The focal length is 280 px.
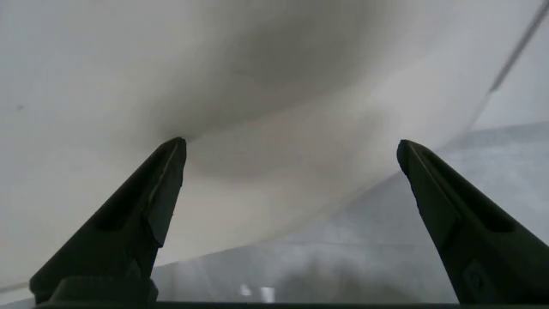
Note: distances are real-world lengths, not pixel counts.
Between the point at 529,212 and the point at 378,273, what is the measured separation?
321mm

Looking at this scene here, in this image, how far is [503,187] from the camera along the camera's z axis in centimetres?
55.9

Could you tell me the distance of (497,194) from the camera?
1.845 feet

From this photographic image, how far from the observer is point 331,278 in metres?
0.70

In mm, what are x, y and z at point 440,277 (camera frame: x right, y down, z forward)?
(361, 262, 591)

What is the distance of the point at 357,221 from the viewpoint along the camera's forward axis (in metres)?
0.70

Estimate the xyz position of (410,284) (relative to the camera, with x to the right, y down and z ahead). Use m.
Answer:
(0.309, 0.288, 0.616)

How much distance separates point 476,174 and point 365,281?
1.125 ft

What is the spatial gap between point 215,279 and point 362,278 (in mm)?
448

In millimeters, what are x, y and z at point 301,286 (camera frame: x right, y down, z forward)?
(80, 348, 739)

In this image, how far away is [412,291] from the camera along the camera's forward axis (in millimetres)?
612

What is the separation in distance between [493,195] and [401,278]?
0.855 ft

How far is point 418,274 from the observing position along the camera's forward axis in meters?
0.61

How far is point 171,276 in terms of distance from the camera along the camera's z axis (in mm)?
901

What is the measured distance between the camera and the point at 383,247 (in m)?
0.66

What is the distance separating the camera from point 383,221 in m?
0.67
